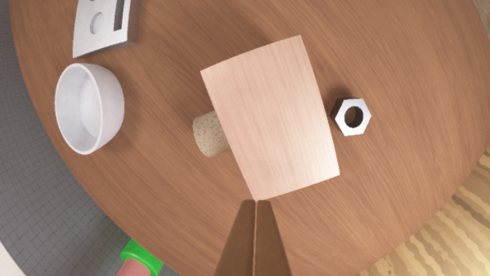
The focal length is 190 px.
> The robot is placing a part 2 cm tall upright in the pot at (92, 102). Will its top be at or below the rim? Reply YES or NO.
YES
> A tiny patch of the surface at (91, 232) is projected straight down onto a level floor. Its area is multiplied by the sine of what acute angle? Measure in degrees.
0
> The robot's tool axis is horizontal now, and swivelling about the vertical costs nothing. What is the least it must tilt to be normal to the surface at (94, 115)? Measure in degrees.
90
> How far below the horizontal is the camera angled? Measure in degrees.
72
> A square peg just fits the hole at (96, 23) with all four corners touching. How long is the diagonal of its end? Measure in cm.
3
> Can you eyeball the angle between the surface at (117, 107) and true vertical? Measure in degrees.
9
